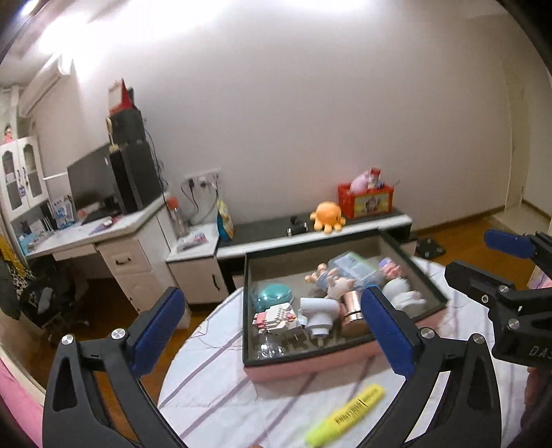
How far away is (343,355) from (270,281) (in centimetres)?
21.6

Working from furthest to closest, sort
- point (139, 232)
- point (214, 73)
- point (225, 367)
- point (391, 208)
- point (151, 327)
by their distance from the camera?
point (391, 208) → point (214, 73) → point (139, 232) → point (225, 367) → point (151, 327)

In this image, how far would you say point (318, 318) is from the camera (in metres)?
0.254

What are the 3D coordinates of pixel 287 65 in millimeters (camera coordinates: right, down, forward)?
(99, -980, 1017)

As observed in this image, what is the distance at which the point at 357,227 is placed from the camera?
3.720ft

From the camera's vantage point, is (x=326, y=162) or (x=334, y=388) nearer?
(x=334, y=388)

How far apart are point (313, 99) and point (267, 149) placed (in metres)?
0.430

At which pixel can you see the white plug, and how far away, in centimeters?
(318, 315), 25.7 centimeters

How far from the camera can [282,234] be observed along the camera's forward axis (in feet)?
3.964

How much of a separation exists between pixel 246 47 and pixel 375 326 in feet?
4.738

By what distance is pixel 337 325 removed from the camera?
0.271 m

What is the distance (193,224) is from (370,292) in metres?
1.419

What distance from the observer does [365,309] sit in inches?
3.90

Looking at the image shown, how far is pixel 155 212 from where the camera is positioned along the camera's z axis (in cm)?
106.5

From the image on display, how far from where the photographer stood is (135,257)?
0.882 m

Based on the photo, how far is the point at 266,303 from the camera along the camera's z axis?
31.2cm

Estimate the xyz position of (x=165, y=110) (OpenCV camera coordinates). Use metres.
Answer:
(-0.666, -0.735, 1.073)

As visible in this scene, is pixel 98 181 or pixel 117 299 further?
pixel 117 299
